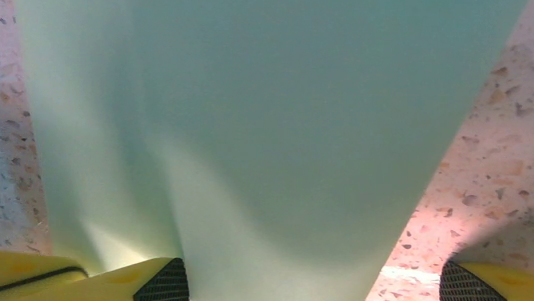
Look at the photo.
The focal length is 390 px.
move to the pale mint-green paper sheet at <259, 62> in tool frame:
left: 11 millimetres / up: 51 millimetres / forward: 3 millimetres
